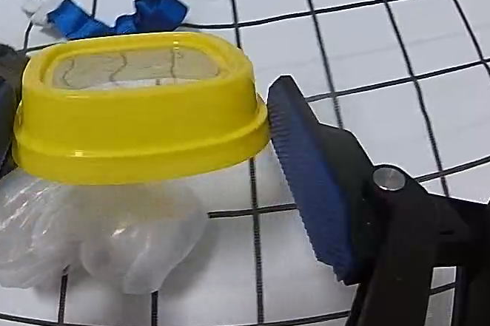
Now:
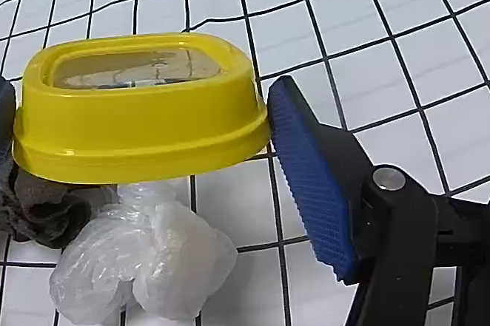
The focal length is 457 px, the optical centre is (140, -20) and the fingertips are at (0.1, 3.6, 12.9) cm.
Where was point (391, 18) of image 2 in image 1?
out of view
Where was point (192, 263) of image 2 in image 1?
[157, 230]
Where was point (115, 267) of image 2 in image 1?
[62, 223]
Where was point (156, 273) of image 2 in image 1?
[114, 239]
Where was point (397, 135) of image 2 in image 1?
[389, 103]
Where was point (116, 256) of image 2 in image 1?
[65, 212]
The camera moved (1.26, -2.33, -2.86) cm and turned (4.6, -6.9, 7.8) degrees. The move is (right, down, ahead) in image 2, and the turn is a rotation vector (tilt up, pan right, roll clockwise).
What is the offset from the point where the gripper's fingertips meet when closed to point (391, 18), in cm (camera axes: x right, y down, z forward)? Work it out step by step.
Match in image 1: out of view, so can't triangulate
Estimated depth ≈ 22.5 cm
Right of the camera ≈ 13.9 cm
Down from the camera ≈ 2.1 cm
Offset = (right, down, depth) - fingertips = (13.9, 2.1, 22.5) - (0.1, 3.6, 12.9) = (13.8, -1.5, 9.6) cm
Between the fingers? no
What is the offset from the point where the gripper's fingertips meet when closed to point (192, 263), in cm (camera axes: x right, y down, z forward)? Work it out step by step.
Match in image 1: (157, 230)
Lens distortion: large, but it mostly cancels out here
Without the rotation = (157, 230) rotated by (-4.6, 6.9, -7.8) degrees = (254, 276)
Disparity in x = 254 - 192 = 62 px
Pixels from centre = 254 - 140 = 114 px
Depth = (focal length × move right - pixels from centre × move ahead) / disparity = (457 × 1.26 - 114 × (-2.86)) / 62 = (575.82 - (-326.04)) / 62 = 901.86 / 62 = 14.5 cm
Right of the camera ≈ 1.9 cm
Down from the camera ≈ 10.5 cm
Offset = (right, down, depth) - fingertips = (1.9, 10.5, 14.5) - (0.1, 3.6, 12.9) = (1.8, 6.9, 1.6) cm
Between the fingers? no
